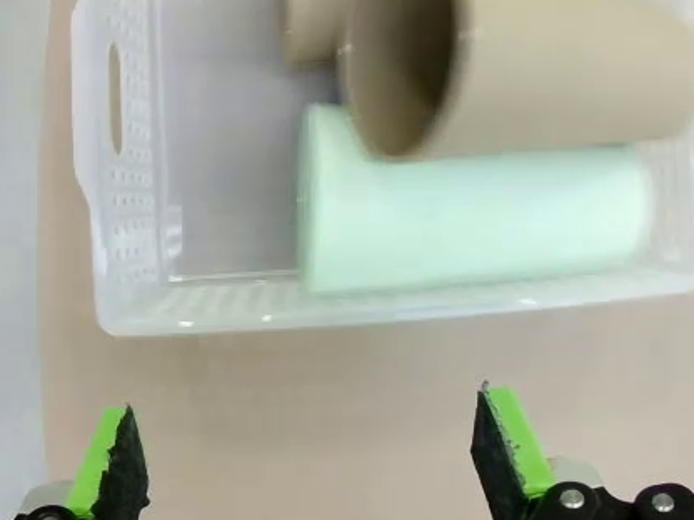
How far off is the mint cup at column 474, row 219 from whoever took this picture? The depth is 242 millimeters.
How far off is the surface at column 77, row 425 from whoever took this picture? The depth is 323 millimeters.
How far off is the surface at column 372, row 270 from whoever took this picture? The depth is 241 millimeters.
How far off is the surface at column 546, row 370 from whoever took this picture? The depth is 335 millimeters.
How far off is the surface at column 297, row 332 from whoever took this picture? The depth is 324 millimeters.
How far off is the surface at column 105, row 514 from whoever took this picture? The depth is 102 millimeters.
What's the depth to the surface at column 681, row 240? The camera is 281 millimeters from the surface at column 681, row 240.
